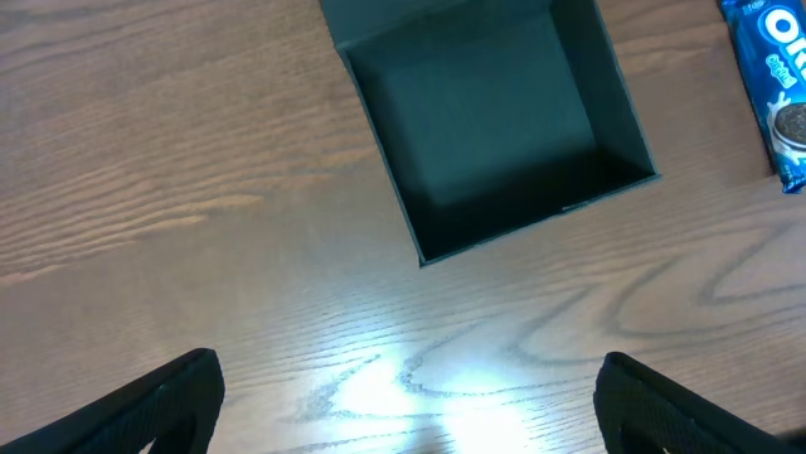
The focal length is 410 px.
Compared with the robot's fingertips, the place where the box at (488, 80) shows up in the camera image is higher.
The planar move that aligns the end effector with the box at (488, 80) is 3.1 in to the right and 1.0 in up.
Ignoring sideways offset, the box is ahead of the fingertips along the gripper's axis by 13.4 in.
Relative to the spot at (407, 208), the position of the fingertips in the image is lower.
